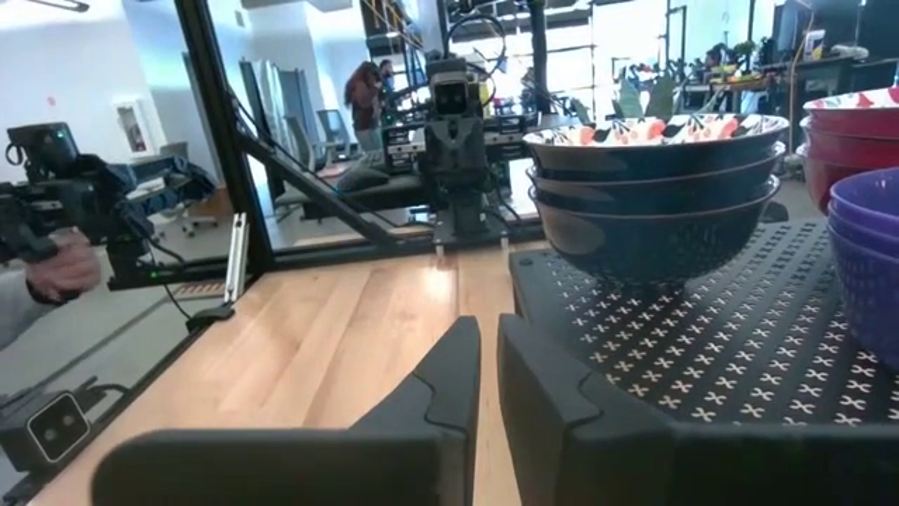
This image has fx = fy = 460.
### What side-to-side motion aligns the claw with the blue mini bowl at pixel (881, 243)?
right by 13.8 cm

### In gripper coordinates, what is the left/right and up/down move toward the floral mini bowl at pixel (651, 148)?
right by 7.6 cm, then up by 3.1 cm

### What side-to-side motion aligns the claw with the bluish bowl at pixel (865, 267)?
right by 14.1 cm

